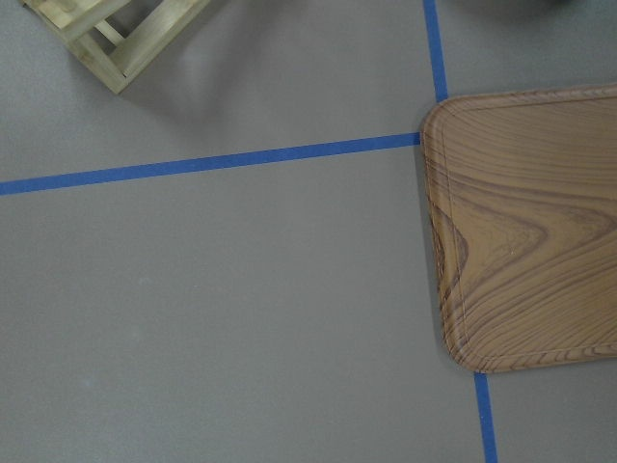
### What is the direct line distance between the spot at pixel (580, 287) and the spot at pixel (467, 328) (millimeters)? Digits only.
95

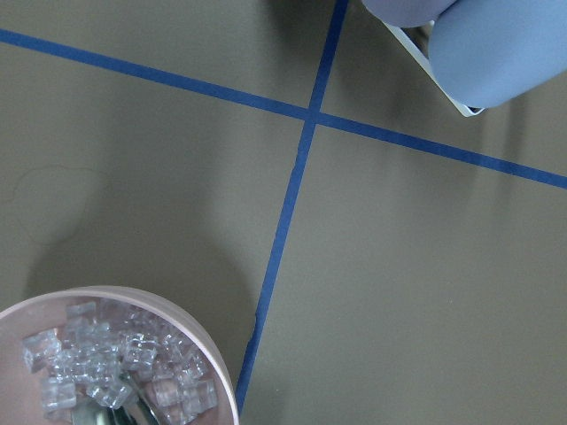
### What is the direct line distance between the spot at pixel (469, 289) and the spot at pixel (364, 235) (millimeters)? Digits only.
109

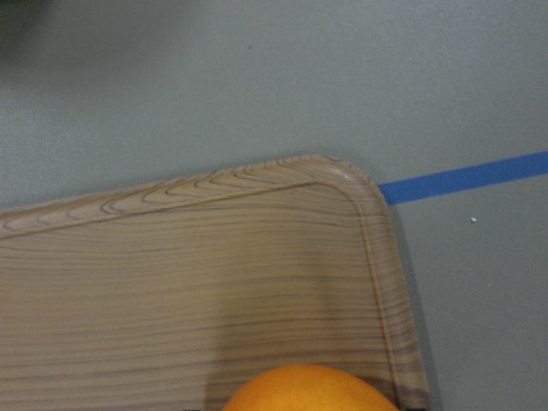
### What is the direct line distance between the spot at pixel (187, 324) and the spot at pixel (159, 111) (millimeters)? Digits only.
97

